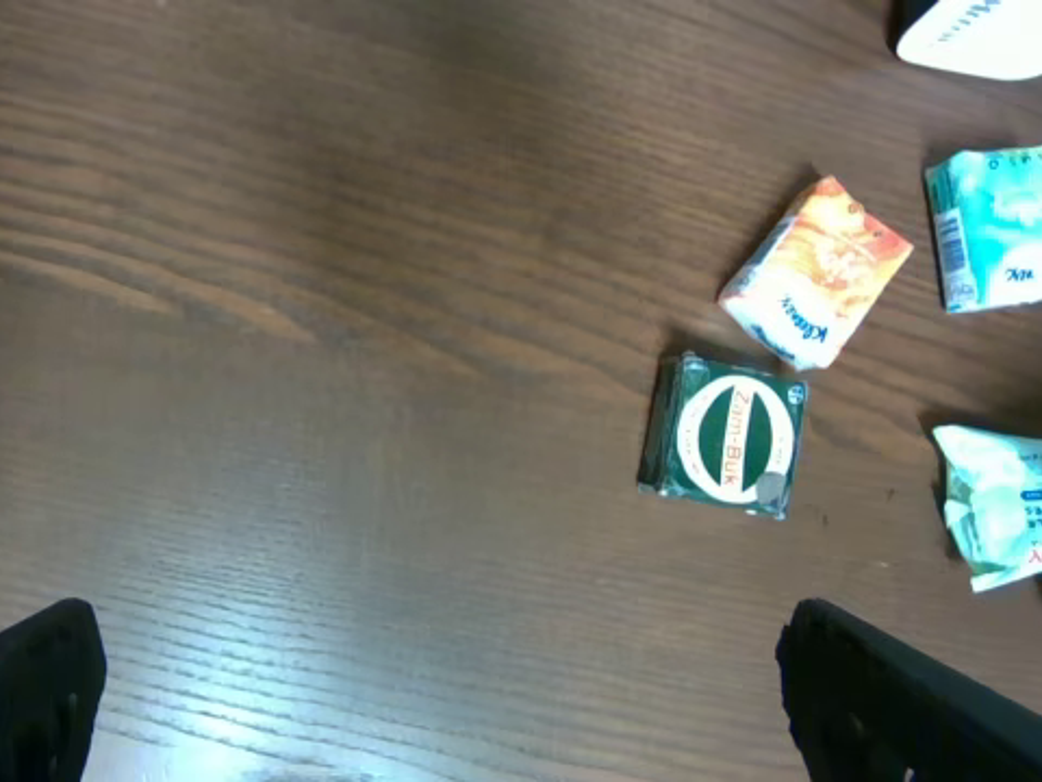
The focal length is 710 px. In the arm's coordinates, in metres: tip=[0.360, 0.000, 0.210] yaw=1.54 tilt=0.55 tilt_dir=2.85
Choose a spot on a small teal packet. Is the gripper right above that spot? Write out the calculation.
Small teal packet: at (997, 192)
Spot straight below the gripper: (355, 504)
Offset right in the picture ≈ 0.297 m
Offset up in the picture ≈ 0.148 m
Picture right, in the arm's axes = (cos(yaw), sin(yaw)) = (cos(1.54), sin(1.54)) = (0.031, 1.000)
Picture up, in the arm's axes = (-sin(yaw), cos(yaw)) = (-1.000, 0.031)
Move = offset right · picture right + offset up · picture up = 0.297 · (0.031, 1.000) + 0.148 · (-1.000, 0.031) = (-0.139, 0.302) m
Goal = tip + move = (0.360, 0.000) + (-0.139, 0.302) = (0.221, 0.302) m
Length of the move = √((-0.139)² + 0.302²) = 0.332 m
Lined up (within 0.02 m)? 0.332 ≥ 0.02, so no
